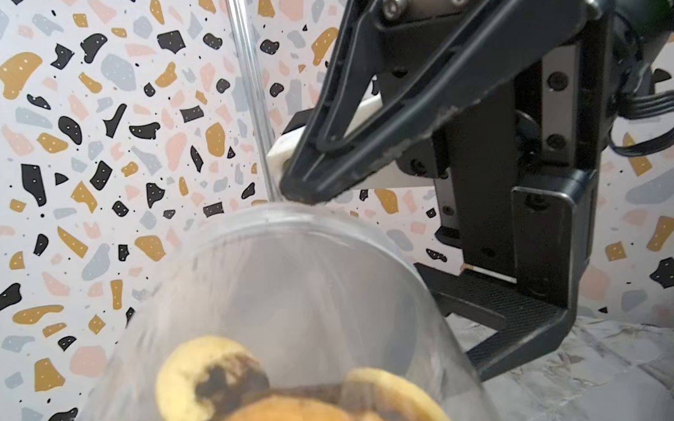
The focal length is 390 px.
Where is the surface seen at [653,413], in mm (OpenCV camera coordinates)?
(340, 208, 448)

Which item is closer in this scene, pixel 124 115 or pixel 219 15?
pixel 124 115

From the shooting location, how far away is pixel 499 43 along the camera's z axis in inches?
4.23

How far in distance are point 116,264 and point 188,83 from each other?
34.7 cm

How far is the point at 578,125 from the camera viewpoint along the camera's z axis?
5.65 inches

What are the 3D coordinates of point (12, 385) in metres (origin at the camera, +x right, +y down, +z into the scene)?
(-0.472, 0.237, 0.500)

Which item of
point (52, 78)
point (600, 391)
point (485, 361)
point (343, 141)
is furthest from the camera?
point (52, 78)

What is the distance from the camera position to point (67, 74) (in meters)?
0.574

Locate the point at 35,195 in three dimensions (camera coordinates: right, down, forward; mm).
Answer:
(-448, -20, 536)

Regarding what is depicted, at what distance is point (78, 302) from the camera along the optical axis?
580mm

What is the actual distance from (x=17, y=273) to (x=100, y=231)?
130 mm

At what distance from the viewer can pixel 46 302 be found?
1.785 feet

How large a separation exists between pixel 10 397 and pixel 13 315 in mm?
112

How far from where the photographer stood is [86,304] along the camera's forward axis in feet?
1.936

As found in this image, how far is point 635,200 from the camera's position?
2.007ft

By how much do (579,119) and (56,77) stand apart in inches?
26.52

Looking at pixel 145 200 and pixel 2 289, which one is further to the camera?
pixel 145 200

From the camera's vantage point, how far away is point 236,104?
0.837m

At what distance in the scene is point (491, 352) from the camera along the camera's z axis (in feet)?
0.493

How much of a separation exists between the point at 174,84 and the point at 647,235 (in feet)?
2.618

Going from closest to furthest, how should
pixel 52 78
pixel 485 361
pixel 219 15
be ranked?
pixel 485 361 < pixel 52 78 < pixel 219 15

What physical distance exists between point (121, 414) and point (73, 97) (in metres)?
0.663

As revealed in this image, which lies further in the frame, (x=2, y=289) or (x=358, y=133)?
(x=2, y=289)
